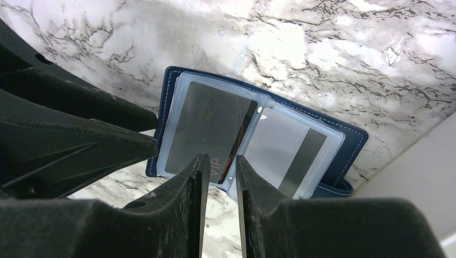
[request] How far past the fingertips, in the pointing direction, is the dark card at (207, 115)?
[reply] 4.1 cm
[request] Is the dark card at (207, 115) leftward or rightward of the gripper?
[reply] Left
